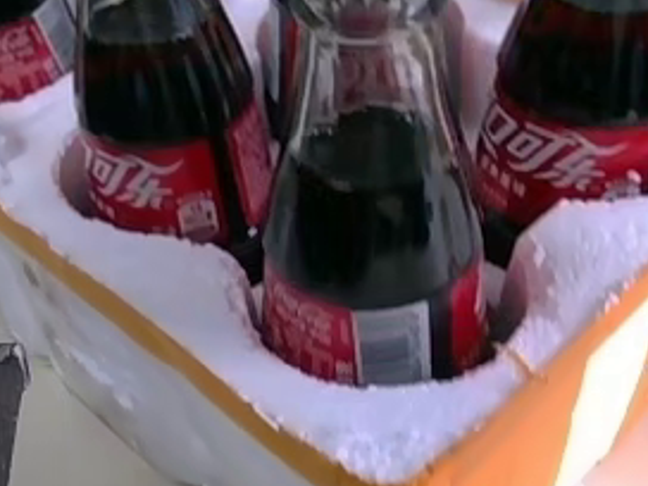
> Which one is more in the foreground, the surface at <270, 258> or the surface at <144, 377>?
(A) the surface at <144, 377> (B) the surface at <270, 258>
B
> What's the range from the camera to the surface at <382, 213>?
(A) 90 centimeters (B) 18 centimeters (C) 53 centimeters (D) 31 centimeters
B
> I want to know how far the surface at <191, 268> is from the camera.
(A) 12 centimeters (B) 43 centimeters (C) 83 centimeters (D) 23 centimeters
D
> Now find how far the surface at <191, 268> is from the surface at <551, 210>.
(A) 19 centimeters (B) 9 centimeters
B
